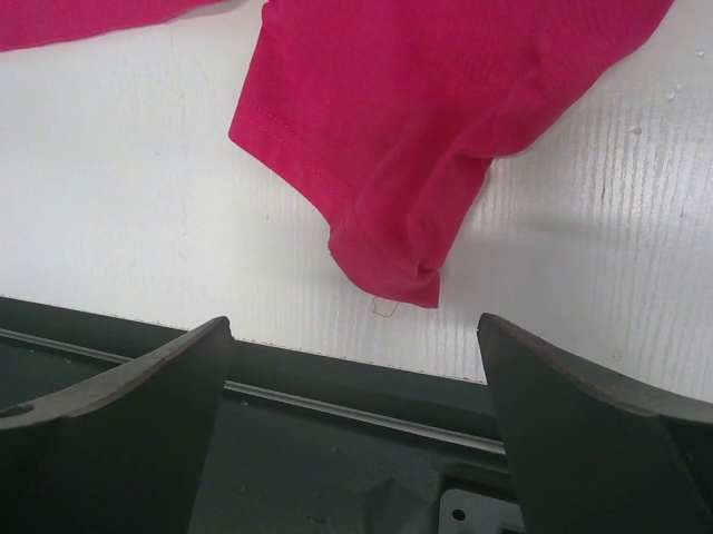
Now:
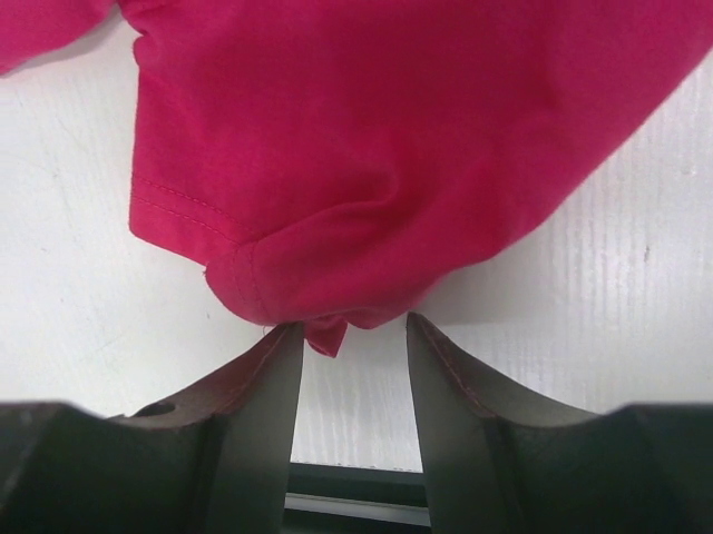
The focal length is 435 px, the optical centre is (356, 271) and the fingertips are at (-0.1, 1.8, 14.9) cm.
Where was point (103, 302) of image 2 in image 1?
[190, 199]
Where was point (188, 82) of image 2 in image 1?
[294, 36]
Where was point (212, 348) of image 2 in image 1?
[262, 246]
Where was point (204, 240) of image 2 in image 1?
[279, 152]
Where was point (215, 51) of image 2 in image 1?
[318, 16]
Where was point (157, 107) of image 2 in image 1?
[269, 50]
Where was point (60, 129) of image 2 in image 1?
[194, 64]
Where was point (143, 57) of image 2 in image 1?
[267, 15]
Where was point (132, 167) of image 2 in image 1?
[241, 90]
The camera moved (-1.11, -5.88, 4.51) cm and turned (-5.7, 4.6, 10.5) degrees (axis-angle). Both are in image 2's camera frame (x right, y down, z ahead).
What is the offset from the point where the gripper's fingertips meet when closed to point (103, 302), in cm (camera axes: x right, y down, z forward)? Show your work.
Match in image 1: (190, 199)
Lens distortion: small
With the camera's turn undone = (190, 199) rotated by (5.7, -4.6, -10.5) degrees = (130, 187)
Parallax in y = 187 − 302 = -115 px
Pixels from centre = 187 − 271 = -84 px
Depth = (focal length × move down − pixels from centre × move ahead) ÷ parallax = (435 × (-5.88) − (-84) × 4.51) ÷ (-115) = (-2557.8 − (-378.84)) ÷ (-115) = -2178.96 ÷ (-115) = 18.9 cm
Right of the camera ≈ -11.1 cm
Down from the camera ≈ 1.4 cm
Offset = (right, down, depth) − fingertips = (-11.1, 1.4, 18.9) − (-0.1, 1.8, 14.9) = (-11.0, -0.4, 4.0) cm
Would the fingertips close on that exact spot? no
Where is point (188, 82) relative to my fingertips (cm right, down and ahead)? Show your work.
Match in image 1: (294, 36)
Lens distortion: small
With the camera's turn undone = (294, 36) rotated by (5.7, -4.6, -10.5) degrees = (203, -8)
Parallax in y = -8 − 82 = -90 px
Pixels from centre = -8 − 271 = -279 px
Depth = (focal length × move down − pixels from centre × move ahead) ÷ parallax = (435 × (-5.88) − (-279) × 4.51) ÷ (-90) = (-2557.8 − (-1258.29)) ÷ (-90) = -1299.51 ÷ (-90) = 14.4 cm
Right of the camera = (x − centre x) × depth ÷ focal length = (188 − 356) × 14.4 ÷ 435 = -5.6 cm
Down from the camera = (y − centre y) × depth ÷ focal length = (82 − 271) × 14.4 ÷ 435 = -6.3 cm
Offset = (right, down, depth) − fingertips = (-5.6, -6.3, 14.4) − (-0.1, 1.8, 14.9) = (-5.5, -8.1, -0.5) cm
Would the fingertips close on that exact spot? no
